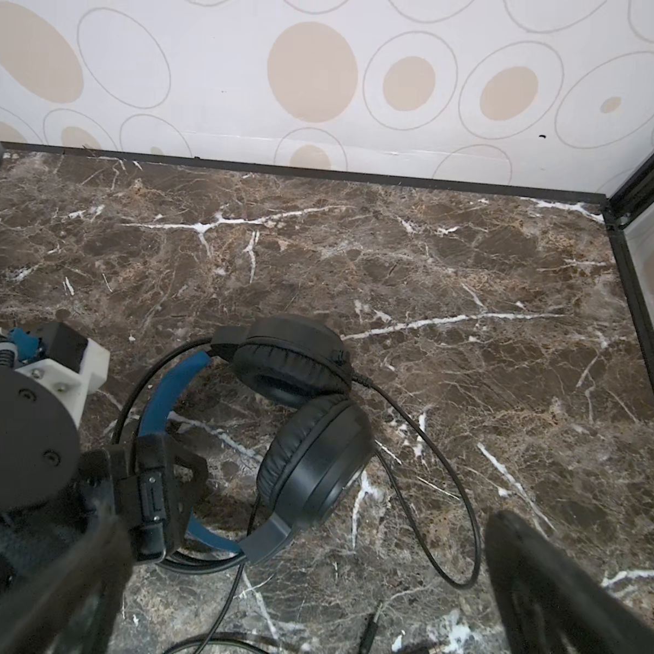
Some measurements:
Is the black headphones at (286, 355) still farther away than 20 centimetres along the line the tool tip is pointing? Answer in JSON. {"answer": false}
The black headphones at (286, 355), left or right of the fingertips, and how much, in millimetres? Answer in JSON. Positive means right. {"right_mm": -13}
